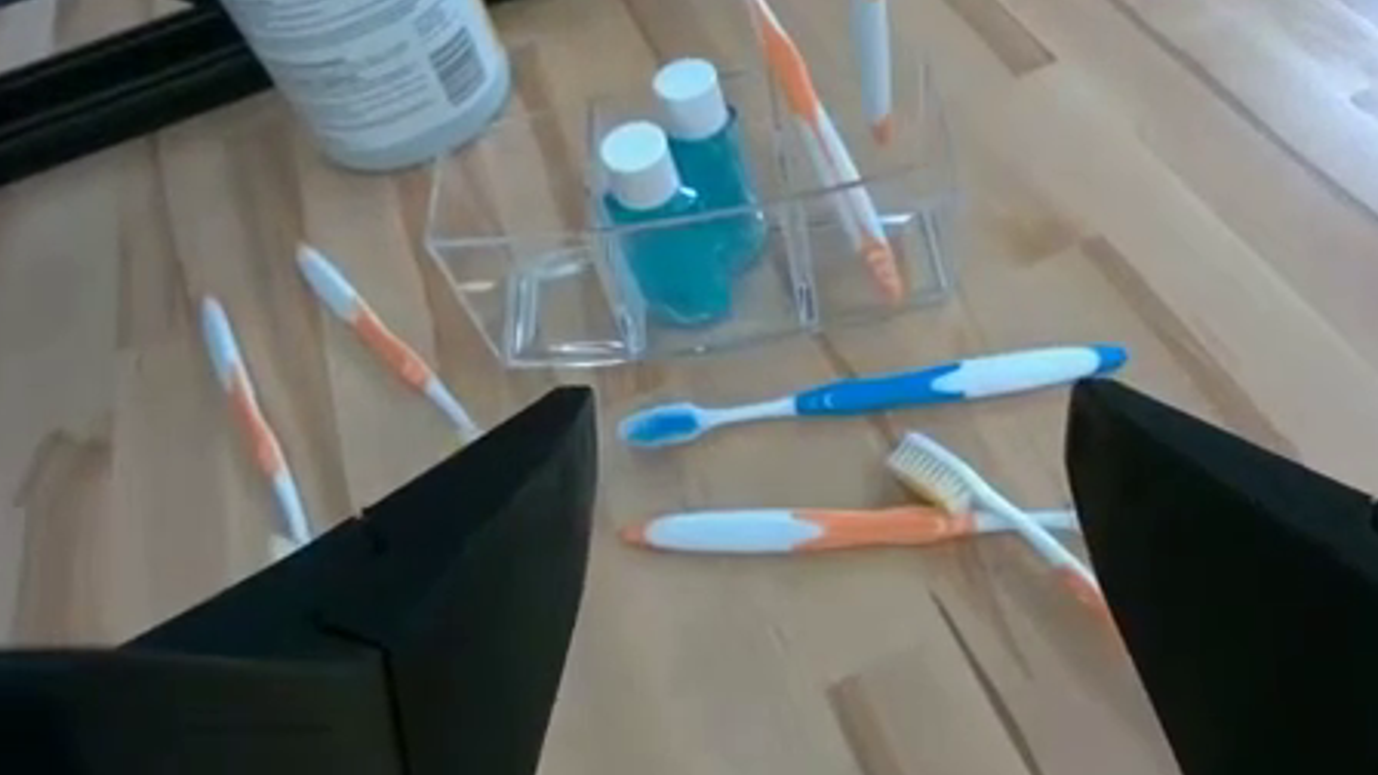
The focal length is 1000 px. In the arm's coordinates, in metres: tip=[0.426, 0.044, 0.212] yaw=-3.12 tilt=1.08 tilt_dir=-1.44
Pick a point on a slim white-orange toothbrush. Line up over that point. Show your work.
Slim white-orange toothbrush: at (219, 336)
Going straight down, the gripper lands: below the image
Gap right in the image ~ -0.285 m
Gap up in the image ~ 0.194 m
Image right, in the arm's axes = (cos(yaw), sin(yaw)) = (cos(-3.12), sin(-3.12)) = (-1.000, -0.022)
Image up, in the arm's axes = (-sin(yaw), cos(yaw)) = (0.022, -1.000)
Move = gap right * image right + gap up * image up = -0.285 * (-1.000, -0.022) + 0.194 * (0.022, -1.000) = (0.289, -0.188) m
Goal = tip + move = (0.426, 0.044) + (0.289, -0.188) = (0.715, -0.144) m
Distance to move = sqrt(0.289**2 + (-0.188)**2) = 0.345 m
Lined up already (within 0.02 m)? 0.345 >= 0.02, so no
